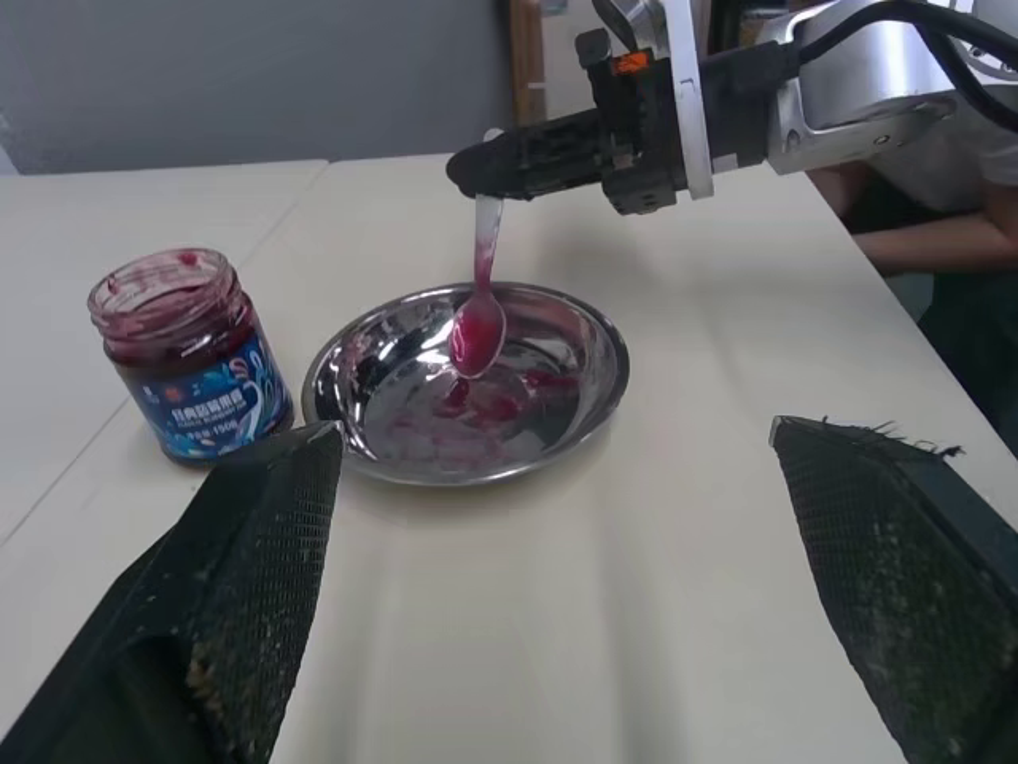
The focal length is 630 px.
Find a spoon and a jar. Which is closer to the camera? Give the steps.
Spoon: at (479, 322), depth ≈ 30.8 cm
Jar: at (175, 317), depth ≈ 23.3 cm
Depths: 23.3 < 30.8
Answer: jar
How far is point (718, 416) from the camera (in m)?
0.269
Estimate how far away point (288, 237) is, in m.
0.471
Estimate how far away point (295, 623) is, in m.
0.079
